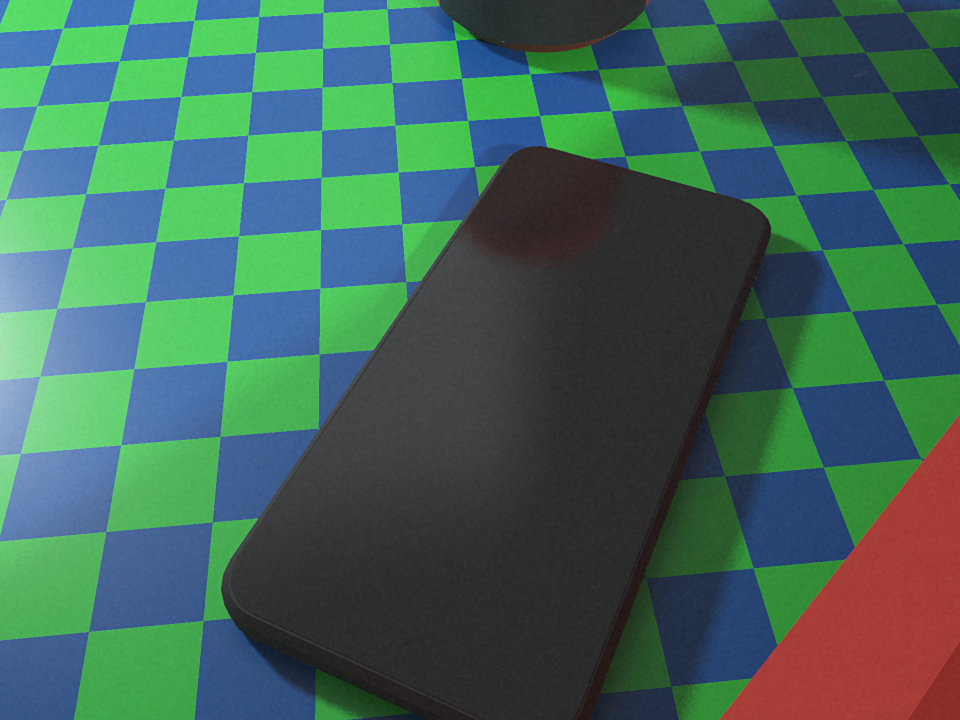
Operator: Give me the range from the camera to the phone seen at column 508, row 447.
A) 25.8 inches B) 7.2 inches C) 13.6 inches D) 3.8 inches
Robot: B
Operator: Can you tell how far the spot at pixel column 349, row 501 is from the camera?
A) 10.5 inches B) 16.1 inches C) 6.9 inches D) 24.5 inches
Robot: C
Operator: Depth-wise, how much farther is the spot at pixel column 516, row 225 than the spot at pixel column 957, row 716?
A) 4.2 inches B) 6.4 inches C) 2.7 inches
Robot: C
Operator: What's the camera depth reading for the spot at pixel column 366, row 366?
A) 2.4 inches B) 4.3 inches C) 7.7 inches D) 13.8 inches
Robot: C
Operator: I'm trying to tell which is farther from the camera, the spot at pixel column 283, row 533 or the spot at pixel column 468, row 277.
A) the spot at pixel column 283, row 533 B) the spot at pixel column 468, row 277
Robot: B
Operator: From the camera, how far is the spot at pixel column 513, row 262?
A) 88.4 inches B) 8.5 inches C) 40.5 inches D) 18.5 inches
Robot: B
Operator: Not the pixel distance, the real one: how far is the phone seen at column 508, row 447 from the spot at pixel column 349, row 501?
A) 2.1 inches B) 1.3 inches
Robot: B
